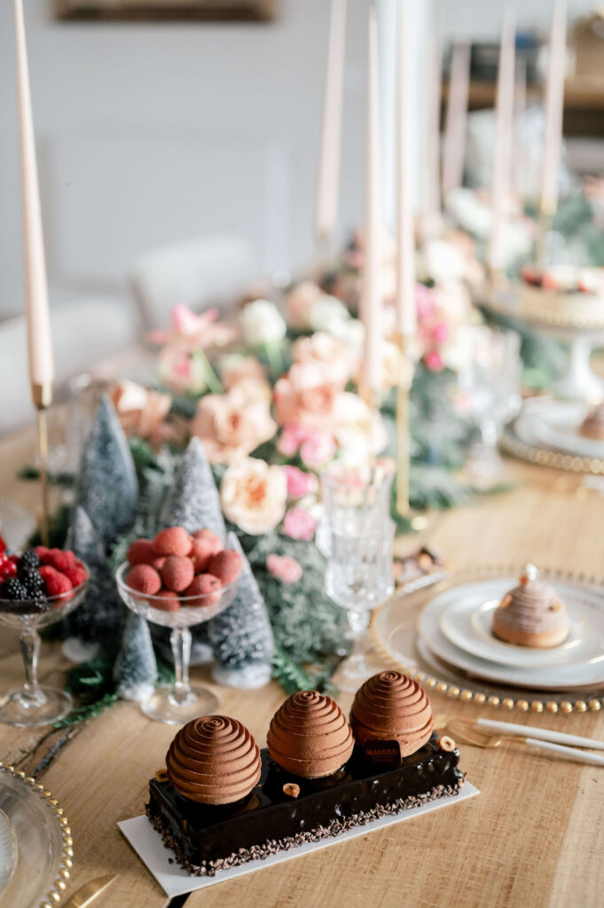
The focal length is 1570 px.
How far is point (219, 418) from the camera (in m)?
1.359
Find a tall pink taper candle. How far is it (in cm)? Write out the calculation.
Location: (372, 223)
Opposite edges: (372, 7), (374, 391)
Size in pixels = √((374 - 372)² + (391 - 7)²) = 384 px
Actual size ≈ 32.9 cm
Distance from the camera = focal length × actual size / size in pixels = 1570 × 32.9 / 384 = 134.5 cm
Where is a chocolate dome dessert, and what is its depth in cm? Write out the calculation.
Location: (214, 760)
Opposite edges: (165, 758), (259, 763)
Size in pixels = √((259 - 165)² + (763 - 758)²) = 94 px
Actual size ≈ 6.1 cm
Distance from the camera = focal length × actual size / size in pixels = 1570 × 6.1 / 94 = 101.9 cm
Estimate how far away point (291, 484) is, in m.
1.318
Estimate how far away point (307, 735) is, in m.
1.035
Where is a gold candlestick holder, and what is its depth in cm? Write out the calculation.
Location: (43, 452)
Opposite edges: (41, 385), (44, 544)
Size in pixels = √((44 - 41)² + (544 - 385)²) = 159 px
Actual size ≈ 12.9 cm
Distance from the camera = focal length × actual size / size in pixels = 1570 × 12.9 / 159 = 127.4 cm
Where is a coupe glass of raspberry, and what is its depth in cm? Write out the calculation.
Location: (177, 618)
Opposite edges: (174, 528), (183, 722)
Size in pixels = √((183 - 174)² + (722 - 528)²) = 194 px
Actual size ≈ 14.0 cm
Distance from the camera = focal length × actual size / size in pixels = 1570 × 14.0 / 194 = 113.3 cm
